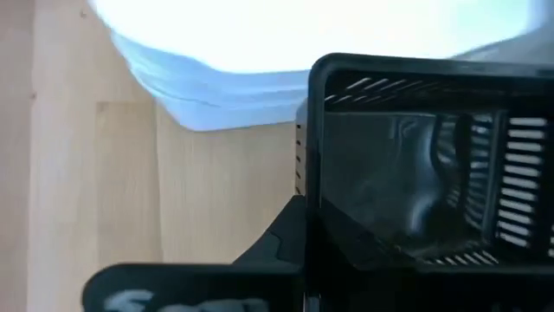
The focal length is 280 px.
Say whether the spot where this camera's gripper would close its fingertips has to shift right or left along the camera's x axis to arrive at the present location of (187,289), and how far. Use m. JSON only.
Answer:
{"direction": "left", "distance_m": 0.022}

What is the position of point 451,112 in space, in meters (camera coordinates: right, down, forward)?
(0.103, -0.027, 0.166)

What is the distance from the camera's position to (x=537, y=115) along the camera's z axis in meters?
0.155

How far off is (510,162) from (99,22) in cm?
33.1

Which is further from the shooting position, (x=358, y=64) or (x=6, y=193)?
(x=6, y=193)

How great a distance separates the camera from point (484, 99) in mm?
142

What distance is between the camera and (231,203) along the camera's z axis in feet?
0.814

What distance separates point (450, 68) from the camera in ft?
0.330

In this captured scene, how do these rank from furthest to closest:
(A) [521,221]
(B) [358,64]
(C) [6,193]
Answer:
1. (C) [6,193]
2. (A) [521,221]
3. (B) [358,64]

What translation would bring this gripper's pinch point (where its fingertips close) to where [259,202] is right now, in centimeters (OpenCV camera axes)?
(-2.8, 2.2, 14.1)

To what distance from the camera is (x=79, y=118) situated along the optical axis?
0.231 meters

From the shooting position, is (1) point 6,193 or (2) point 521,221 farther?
(1) point 6,193

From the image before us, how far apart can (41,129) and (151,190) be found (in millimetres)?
98

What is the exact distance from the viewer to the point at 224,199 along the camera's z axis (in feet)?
0.814

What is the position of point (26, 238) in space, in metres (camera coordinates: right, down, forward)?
(-0.191, 0.062, 0.210)

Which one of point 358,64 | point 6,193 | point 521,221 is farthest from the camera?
point 6,193

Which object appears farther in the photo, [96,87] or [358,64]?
[96,87]

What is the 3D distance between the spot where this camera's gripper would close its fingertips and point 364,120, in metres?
0.074

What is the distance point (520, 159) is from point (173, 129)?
0.253m

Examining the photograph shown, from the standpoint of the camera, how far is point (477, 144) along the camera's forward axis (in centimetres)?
17.2

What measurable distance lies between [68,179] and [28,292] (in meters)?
0.085

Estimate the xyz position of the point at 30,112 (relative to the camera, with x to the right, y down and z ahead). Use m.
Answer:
(-0.199, -0.036, 0.222)

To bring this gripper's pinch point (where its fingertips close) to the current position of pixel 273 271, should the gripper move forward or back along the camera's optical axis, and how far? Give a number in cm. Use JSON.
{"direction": "back", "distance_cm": 7.5}

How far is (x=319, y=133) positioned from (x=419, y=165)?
108 millimetres

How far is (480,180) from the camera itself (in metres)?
0.174

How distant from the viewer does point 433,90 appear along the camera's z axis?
0.123 meters

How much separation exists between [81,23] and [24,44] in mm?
46
